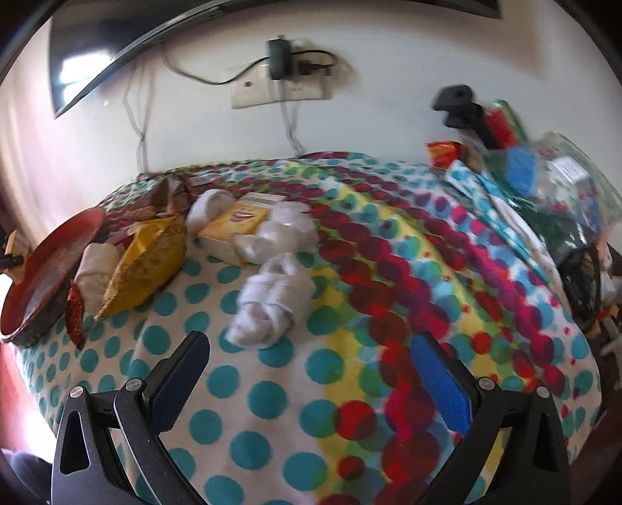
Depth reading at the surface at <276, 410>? 12.1 cm
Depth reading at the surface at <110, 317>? 17.5 cm
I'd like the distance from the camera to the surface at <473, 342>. 13.6 cm
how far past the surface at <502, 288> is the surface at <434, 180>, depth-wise 12.2 cm
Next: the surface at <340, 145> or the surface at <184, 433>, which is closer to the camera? the surface at <184, 433>
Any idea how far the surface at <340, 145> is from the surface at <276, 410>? 41.2 cm
